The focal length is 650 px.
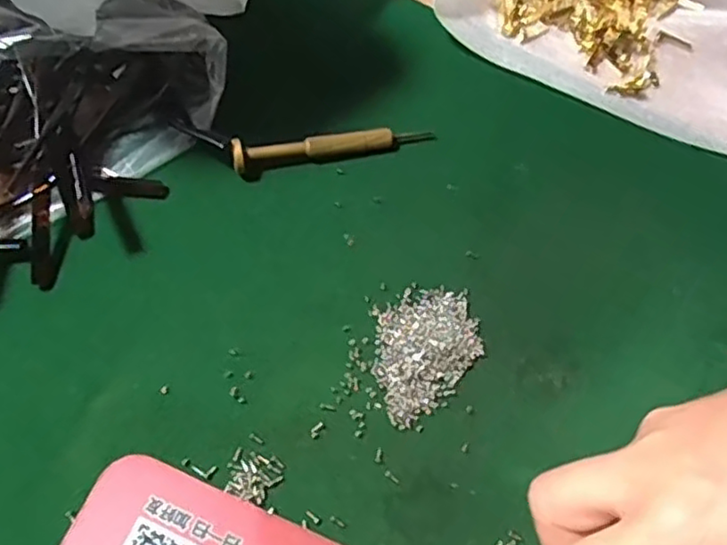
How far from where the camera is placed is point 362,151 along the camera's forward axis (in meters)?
0.304

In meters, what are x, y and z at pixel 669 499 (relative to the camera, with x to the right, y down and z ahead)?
(0.081, 0.060, 0.172)

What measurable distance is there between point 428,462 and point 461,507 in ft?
0.066

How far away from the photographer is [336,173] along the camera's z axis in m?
0.303

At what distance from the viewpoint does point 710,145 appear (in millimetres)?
318

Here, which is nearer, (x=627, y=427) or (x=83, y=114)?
(x=627, y=427)

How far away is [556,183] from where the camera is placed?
310 millimetres

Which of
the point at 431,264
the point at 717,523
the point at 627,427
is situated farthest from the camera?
the point at 431,264

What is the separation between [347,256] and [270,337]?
4.9 cm

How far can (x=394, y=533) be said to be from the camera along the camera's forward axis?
0.244 m

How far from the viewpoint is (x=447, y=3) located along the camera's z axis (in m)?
0.331

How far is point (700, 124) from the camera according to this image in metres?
0.322

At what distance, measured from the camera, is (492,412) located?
0.264 metres

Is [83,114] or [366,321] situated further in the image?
[83,114]

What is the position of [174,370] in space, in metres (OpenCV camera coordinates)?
(-0.076, 0.039, 0.262)

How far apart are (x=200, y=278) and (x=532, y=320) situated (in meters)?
0.143

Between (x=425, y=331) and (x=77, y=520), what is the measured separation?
0.492ft

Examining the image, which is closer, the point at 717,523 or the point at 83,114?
the point at 717,523

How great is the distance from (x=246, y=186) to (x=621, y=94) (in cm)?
19.1

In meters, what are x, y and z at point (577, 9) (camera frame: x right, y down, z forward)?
(0.113, -0.139, 0.345)

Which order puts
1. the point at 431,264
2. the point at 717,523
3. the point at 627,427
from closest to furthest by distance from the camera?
the point at 717,523 → the point at 627,427 → the point at 431,264

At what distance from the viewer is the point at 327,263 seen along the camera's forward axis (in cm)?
28.6

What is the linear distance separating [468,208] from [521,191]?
2.8cm
